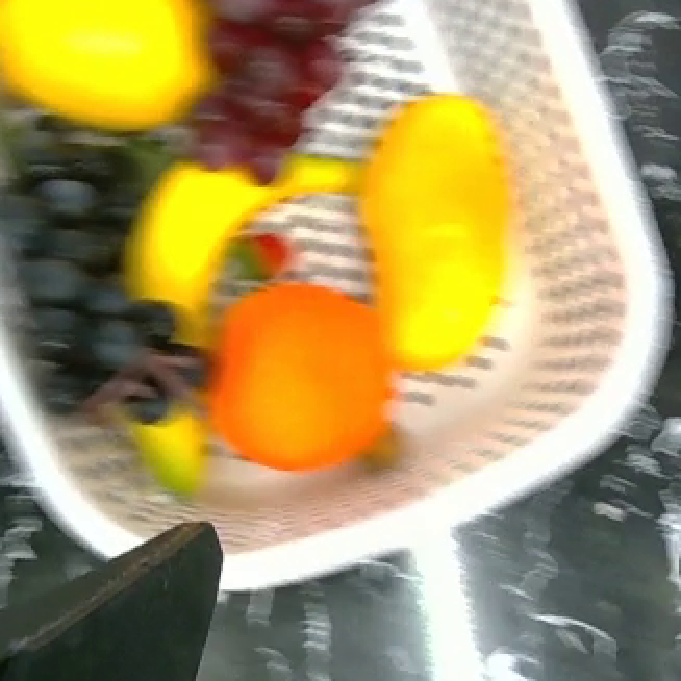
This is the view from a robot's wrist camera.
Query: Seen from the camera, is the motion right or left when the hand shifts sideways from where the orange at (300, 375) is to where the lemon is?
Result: Left.
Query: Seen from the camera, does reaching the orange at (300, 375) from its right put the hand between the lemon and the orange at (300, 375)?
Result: No.
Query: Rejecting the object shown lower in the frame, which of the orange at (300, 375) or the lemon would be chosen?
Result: The lemon.
